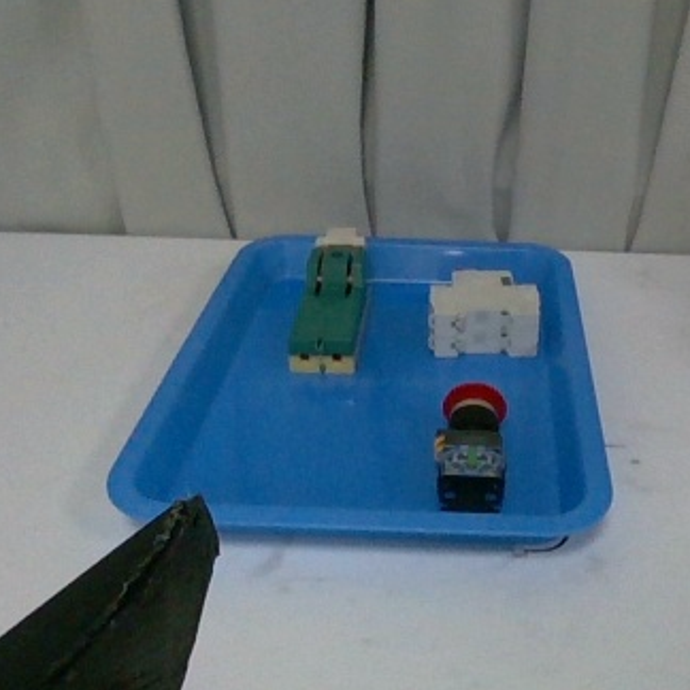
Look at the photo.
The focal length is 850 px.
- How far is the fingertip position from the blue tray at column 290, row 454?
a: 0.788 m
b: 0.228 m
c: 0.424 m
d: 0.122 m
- c
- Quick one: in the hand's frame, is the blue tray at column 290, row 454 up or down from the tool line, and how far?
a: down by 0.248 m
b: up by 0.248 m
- a
